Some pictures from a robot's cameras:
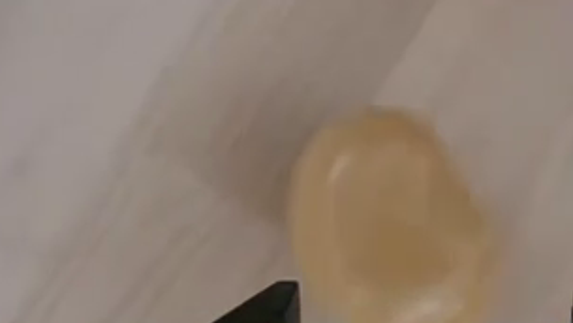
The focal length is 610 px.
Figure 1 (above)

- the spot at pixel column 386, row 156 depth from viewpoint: 15.6 centimetres
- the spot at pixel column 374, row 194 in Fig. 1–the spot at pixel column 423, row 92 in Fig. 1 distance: 3.0 centimetres
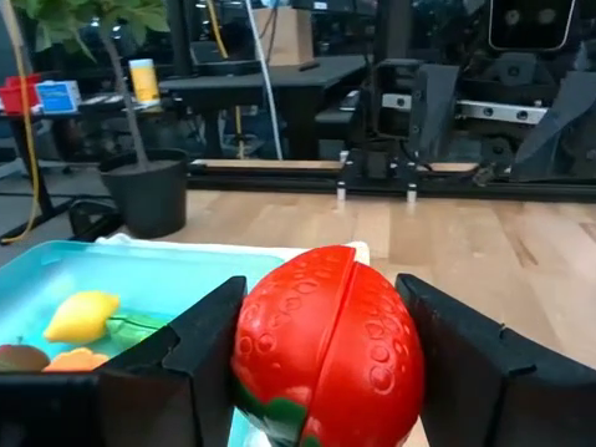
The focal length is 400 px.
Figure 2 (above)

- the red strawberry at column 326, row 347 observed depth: 7.4 centimetres
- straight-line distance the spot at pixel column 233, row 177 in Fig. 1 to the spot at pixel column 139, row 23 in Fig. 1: 4.3 centimetres
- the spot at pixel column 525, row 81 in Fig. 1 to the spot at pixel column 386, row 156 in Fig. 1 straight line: 4.4 centimetres
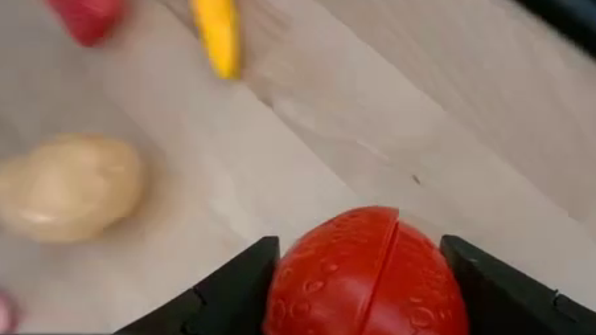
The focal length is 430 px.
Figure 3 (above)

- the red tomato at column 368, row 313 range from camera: 7.2 centimetres
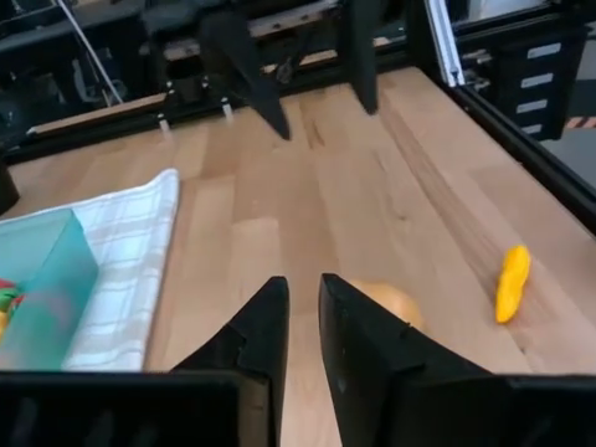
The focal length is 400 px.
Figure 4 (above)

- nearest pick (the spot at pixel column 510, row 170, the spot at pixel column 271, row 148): the spot at pixel column 510, row 170
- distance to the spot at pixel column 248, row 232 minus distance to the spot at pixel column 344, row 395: 30.7 centimetres
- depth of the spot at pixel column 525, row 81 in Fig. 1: 15.9 centimetres
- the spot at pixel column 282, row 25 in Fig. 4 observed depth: 27.7 centimetres
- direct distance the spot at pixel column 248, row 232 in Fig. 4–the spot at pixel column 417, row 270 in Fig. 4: 15.9 centimetres
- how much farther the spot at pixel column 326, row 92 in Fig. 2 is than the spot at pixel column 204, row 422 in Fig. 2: 86.3 centimetres
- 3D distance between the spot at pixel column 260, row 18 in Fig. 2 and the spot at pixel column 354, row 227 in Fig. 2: 71.2 centimetres
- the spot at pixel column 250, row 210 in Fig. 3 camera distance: 17.8 centimetres
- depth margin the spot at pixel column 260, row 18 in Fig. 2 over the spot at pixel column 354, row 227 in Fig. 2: 46.0 centimetres
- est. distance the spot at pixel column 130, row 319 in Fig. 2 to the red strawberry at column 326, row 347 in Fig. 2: 30.0 centimetres
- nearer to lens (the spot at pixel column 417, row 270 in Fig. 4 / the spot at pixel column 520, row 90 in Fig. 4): the spot at pixel column 417, row 270 in Fig. 4
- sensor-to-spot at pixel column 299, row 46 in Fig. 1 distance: 15.7 centimetres
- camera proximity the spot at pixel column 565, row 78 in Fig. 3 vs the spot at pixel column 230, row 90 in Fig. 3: the spot at pixel column 565, row 78 in Fig. 3
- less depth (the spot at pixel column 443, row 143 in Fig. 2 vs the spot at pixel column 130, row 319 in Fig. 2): the spot at pixel column 443, row 143 in Fig. 2
